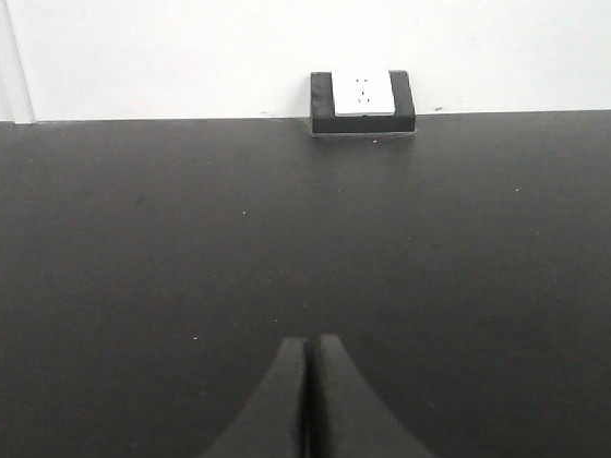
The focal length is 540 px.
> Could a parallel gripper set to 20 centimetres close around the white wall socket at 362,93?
yep
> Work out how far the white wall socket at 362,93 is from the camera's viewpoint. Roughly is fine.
roughly 78 centimetres
